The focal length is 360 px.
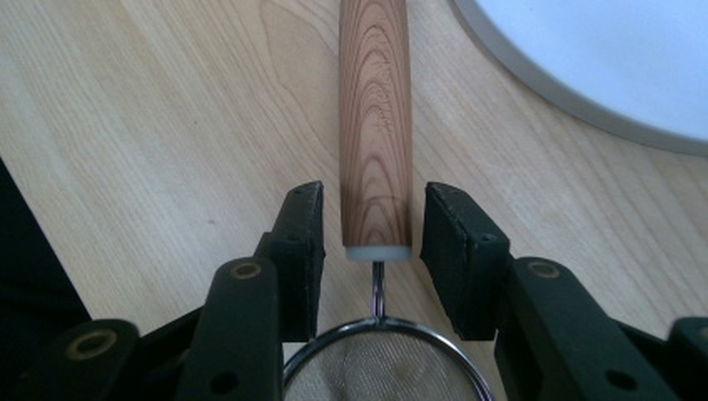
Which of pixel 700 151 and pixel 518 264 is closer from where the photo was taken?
pixel 518 264

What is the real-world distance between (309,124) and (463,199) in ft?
0.221

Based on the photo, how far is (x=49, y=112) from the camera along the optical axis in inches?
5.85

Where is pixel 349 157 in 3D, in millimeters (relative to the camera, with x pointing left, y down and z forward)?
(1, -12, 107)

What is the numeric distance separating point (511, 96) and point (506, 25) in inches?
0.88

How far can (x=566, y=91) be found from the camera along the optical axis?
0.112 meters

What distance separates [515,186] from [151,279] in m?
0.139

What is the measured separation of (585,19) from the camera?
0.365 ft

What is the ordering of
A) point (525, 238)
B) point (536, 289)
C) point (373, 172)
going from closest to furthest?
point (536, 289)
point (373, 172)
point (525, 238)

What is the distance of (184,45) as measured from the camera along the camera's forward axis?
0.141m

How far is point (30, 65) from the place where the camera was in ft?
0.493

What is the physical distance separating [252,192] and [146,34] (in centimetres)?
7.8

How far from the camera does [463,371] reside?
12.1 cm

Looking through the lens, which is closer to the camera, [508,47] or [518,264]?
[518,264]

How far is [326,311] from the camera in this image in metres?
0.130

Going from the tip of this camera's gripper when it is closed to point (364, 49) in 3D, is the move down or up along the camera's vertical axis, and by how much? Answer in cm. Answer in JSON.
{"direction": "up", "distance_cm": 5.5}

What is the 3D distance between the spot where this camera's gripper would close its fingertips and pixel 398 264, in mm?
23

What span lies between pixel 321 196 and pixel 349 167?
0.039 feet

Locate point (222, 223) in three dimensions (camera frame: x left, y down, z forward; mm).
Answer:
(49, 9, 137)

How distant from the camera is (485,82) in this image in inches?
4.90

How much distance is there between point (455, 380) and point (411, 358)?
0.016m

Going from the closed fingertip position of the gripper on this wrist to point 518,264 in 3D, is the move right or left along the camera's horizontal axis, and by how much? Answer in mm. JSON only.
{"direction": "right", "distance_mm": 24}

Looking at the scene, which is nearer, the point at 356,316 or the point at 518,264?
the point at 518,264

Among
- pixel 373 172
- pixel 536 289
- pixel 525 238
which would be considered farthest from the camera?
pixel 525 238

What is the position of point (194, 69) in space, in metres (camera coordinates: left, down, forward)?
(0.061, -0.051, 0.140)

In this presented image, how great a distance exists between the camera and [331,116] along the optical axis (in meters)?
0.132

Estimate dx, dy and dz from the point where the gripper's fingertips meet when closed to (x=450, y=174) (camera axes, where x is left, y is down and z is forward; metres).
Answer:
(-0.025, -0.015, 0.013)
